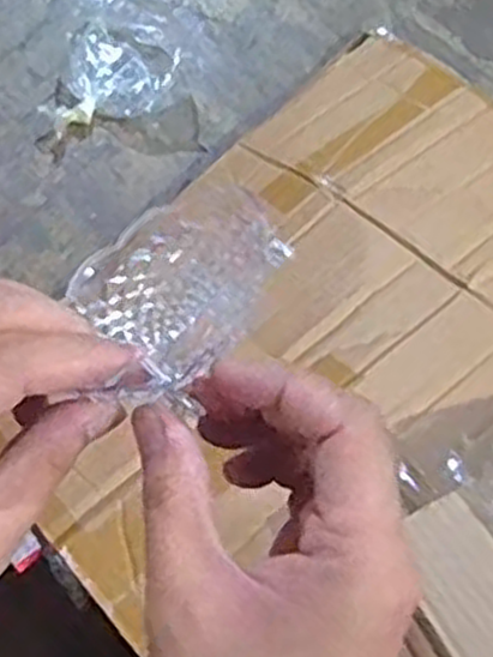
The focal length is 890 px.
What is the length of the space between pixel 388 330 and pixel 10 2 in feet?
2.016

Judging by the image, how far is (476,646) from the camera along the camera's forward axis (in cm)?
57.9

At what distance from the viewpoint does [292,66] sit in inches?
41.19

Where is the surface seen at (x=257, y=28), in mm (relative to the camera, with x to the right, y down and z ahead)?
(14, -366, 1052)

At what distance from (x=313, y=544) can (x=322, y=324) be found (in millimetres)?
536

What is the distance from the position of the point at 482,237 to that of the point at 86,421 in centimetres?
64.0

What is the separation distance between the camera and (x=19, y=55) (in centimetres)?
100.1

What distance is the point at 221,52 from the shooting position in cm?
102.6

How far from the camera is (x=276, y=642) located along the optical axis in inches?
10.16

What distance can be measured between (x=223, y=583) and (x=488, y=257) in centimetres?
64.1

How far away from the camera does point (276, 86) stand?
1.033 m

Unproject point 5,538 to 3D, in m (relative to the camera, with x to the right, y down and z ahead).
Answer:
(-0.075, 0.064, 0.280)

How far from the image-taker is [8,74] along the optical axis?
3.241ft

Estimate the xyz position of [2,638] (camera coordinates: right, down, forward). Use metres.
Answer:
(-0.221, 0.274, 0.825)

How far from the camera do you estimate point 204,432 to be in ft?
1.053

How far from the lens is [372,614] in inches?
10.05
